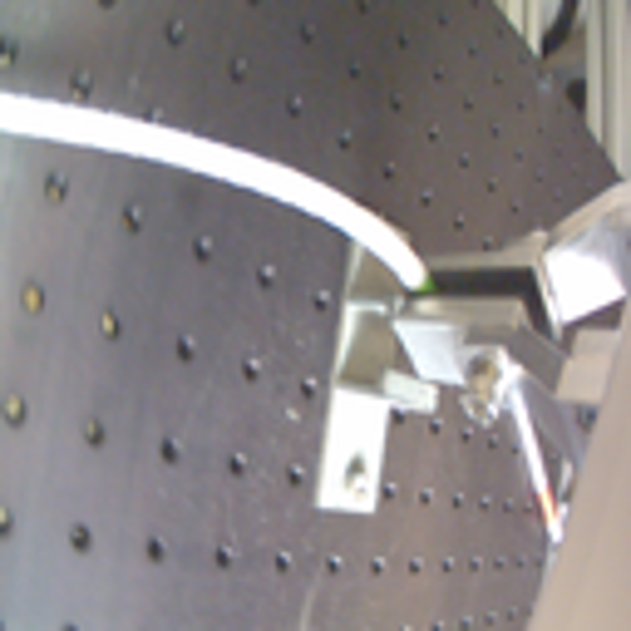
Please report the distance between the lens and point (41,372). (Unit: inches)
about 5.3 inches

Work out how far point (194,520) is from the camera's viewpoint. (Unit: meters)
about 0.162 meters

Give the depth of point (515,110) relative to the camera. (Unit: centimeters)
about 27.7 centimeters

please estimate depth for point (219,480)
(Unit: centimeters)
about 16.8 centimeters

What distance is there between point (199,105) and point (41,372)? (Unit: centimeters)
about 8.1 centimeters

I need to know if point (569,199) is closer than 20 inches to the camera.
yes

